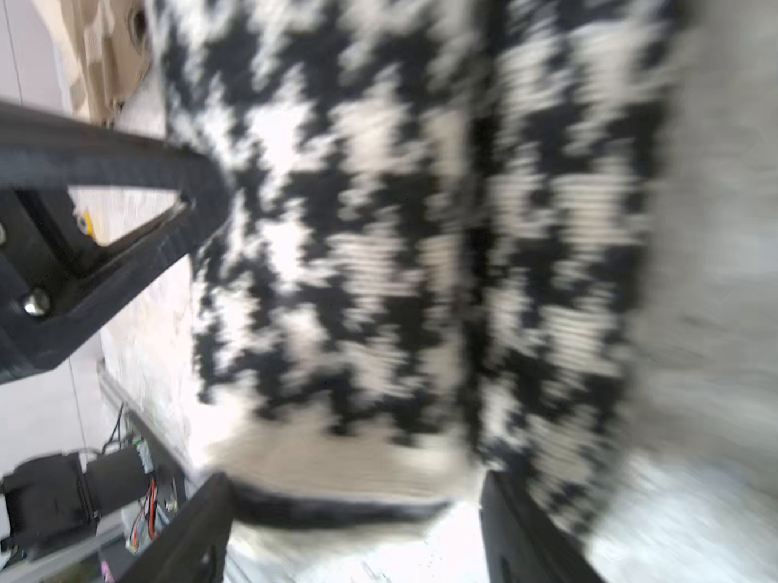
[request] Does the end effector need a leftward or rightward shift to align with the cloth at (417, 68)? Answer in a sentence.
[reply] To line up with the cloth at (417, 68), the gripper must shift right.
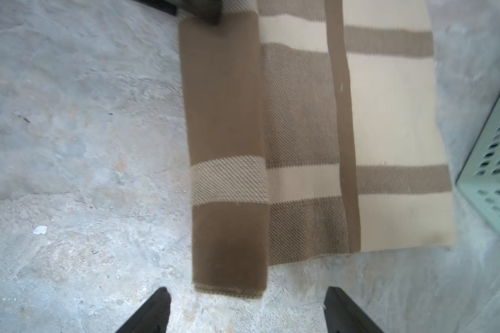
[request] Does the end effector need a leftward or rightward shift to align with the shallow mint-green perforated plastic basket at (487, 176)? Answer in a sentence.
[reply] To line up with the shallow mint-green perforated plastic basket at (487, 176), the gripper must shift right.
